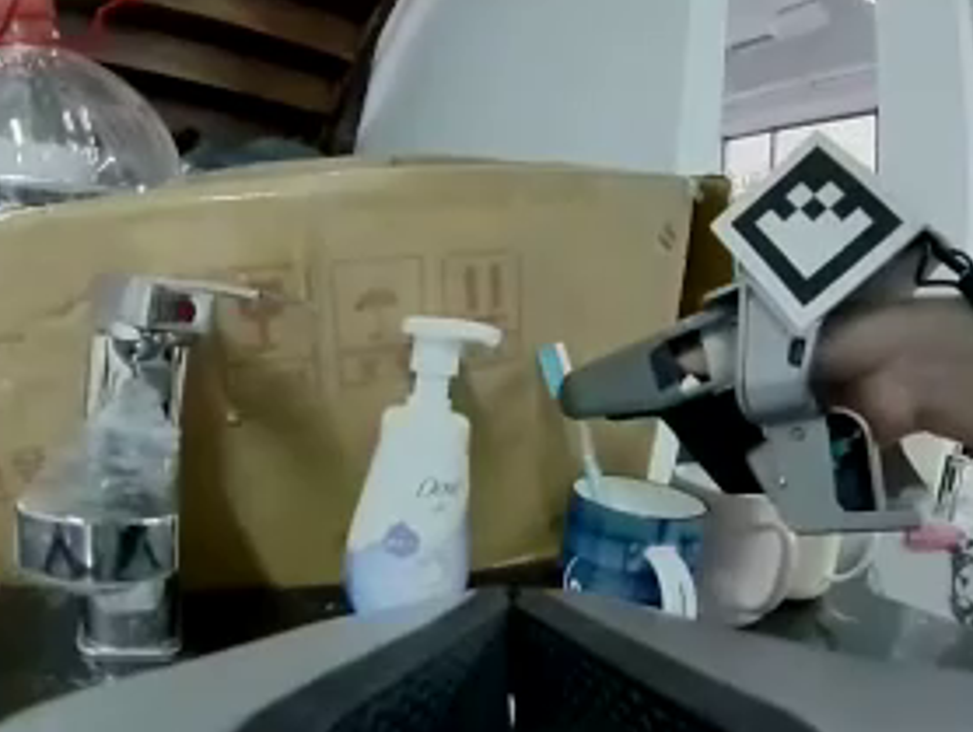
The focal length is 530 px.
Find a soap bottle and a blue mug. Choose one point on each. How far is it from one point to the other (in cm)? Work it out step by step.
Soap bottle: at (411, 527), depth ≈ 24.6 cm
Blue mug: at (635, 534), depth ≈ 24.2 cm
Difference across the image ≈ 10.8 cm
Depth difference = 24.6 − 24.2 = 0.4 cm
Distance = √(difference across the image² + depth difference²) = √(10.8² + 0.4²) = 10.8 cm
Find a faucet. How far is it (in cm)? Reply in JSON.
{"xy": [99, 513], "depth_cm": 10.7}
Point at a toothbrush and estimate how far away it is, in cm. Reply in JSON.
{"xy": [551, 351], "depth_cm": 32.9}
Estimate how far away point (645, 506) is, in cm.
25.6
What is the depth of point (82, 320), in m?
0.22
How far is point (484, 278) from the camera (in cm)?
30.1
